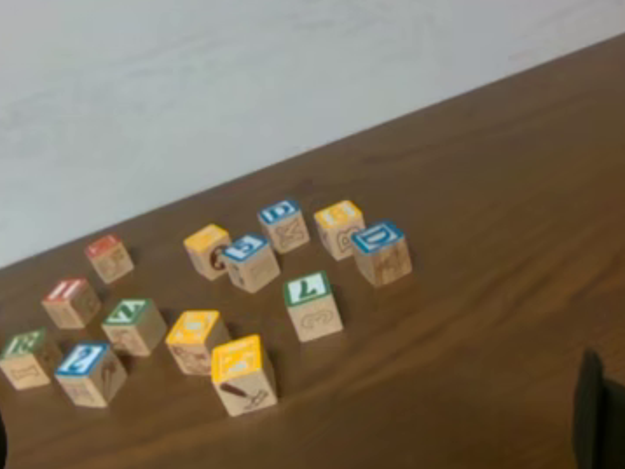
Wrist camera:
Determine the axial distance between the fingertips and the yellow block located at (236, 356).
20.0 cm
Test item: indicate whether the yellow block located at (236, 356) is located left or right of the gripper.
Left
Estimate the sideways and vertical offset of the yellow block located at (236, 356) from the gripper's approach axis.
Left by 2.6 cm and down by 13.3 cm
